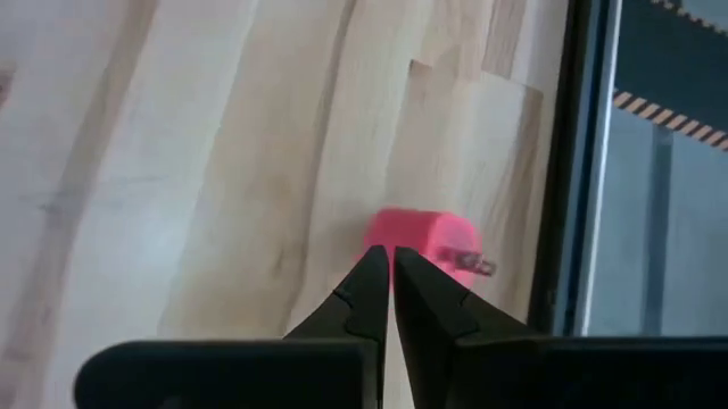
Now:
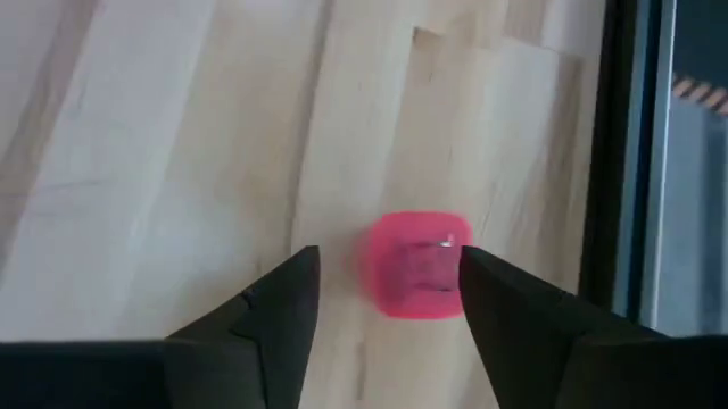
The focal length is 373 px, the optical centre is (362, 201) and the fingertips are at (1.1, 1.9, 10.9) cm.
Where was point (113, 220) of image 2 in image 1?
[162, 212]
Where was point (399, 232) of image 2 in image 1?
[398, 226]
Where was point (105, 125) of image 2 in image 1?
[155, 129]
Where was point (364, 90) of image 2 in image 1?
[370, 108]
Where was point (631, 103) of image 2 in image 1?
[579, 129]
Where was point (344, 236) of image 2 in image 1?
[351, 228]
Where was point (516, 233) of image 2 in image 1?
[487, 231]
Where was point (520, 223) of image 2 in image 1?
[490, 223]
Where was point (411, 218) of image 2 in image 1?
[407, 214]
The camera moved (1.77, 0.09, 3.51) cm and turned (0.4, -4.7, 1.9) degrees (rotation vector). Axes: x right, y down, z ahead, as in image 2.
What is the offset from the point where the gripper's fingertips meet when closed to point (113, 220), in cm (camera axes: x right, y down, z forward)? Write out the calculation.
Same point in image 1: (162, 212)
Lens distortion: small
Without the rotation = (162, 212) rotated by (-0.4, 4.7, -1.9) degrees = (200, 220)
Shift in x = 200 − 113 = 87 px
Pixels from centre = 200 − 362 = -162 px
Depth = (focal length × move right − pixels from centre × move ahead) ÷ shift = (373 × 1.77 − (-162) × 3.51) ÷ 87 = (660.21 − (-568.62)) ÷ 87 = 1228.83 ÷ 87 = 14.1 cm
Right of the camera = (x − centre x) × depth ÷ focal length = (113 − 362) × 14.1 ÷ 373 = -9.4 cm
Down from the camera = (y − centre y) × depth ÷ focal length = (220 − 201) × 14.1 ÷ 373 = 0.7 cm
Offset = (right, down, depth) − fingertips = (-9.4, 0.7, 14.1) − (1.1, 1.9, 10.9) = (-10.5, -1.2, 3.2) cm
Would closing now pinch that exact spot? no
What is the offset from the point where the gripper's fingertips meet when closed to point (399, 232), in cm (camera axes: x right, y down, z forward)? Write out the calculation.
Same point in image 1: (398, 226)
Lens distortion: small
Without the rotation = (398, 226) rotated by (-0.4, 4.7, -1.9) degrees = (430, 227)
Shift in x = 430 − 399 = 31 px
Pixels from centre = 430 − 362 = 68 px
Depth = (focal length × move right − pixels from centre × move ahead) ÷ shift = (373 × 1.77 − 68 × 3.51) ÷ 31 = (660.21 − 238.68) ÷ 31 = 421.53 ÷ 31 = 13.6 cm
Right of the camera = (x − centre x) × depth ÷ focal length = (399 − 362) × 13.6 ÷ 373 = 1.3 cm
Down from the camera = (y − centre y) × depth ÷ focal length = (232 − 201) × 13.6 ÷ 373 = 1.1 cm
Offset = (right, down, depth) − fingertips = (1.3, 1.1, 13.6) − (1.1, 1.9, 10.9) = (0.2, -0.8, 2.7) cm
Would closing now pinch that exact spot? no
